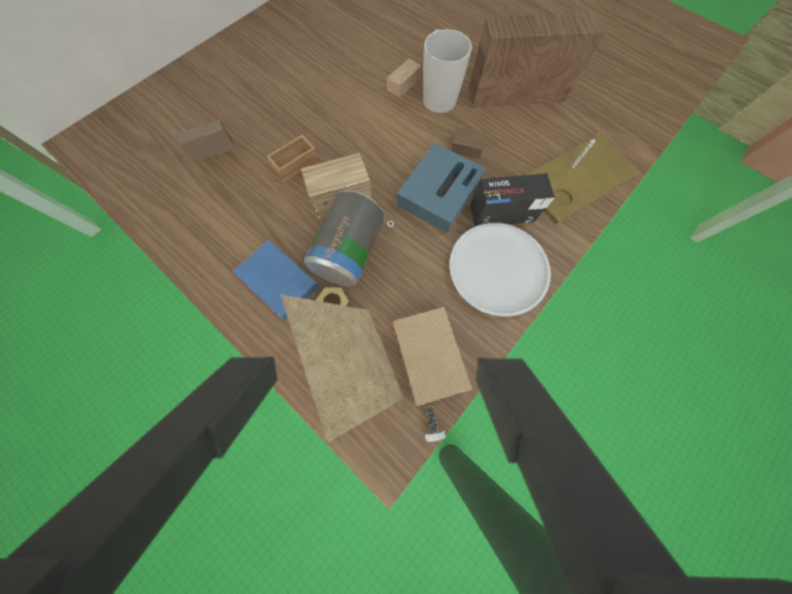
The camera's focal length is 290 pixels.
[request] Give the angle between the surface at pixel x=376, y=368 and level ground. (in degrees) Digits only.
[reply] 66
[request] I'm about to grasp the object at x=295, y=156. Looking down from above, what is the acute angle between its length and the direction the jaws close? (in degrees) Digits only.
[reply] 40
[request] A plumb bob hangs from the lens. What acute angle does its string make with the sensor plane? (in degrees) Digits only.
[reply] 73
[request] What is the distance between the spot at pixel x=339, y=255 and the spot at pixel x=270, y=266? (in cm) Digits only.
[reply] 11.9
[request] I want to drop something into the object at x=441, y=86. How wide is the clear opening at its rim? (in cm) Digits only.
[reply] 6.7
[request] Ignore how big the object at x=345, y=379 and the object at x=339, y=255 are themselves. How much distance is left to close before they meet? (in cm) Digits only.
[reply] 3.3
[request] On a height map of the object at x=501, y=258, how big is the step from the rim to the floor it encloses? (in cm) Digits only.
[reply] 1.1
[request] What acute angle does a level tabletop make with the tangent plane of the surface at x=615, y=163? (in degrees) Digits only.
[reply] 0
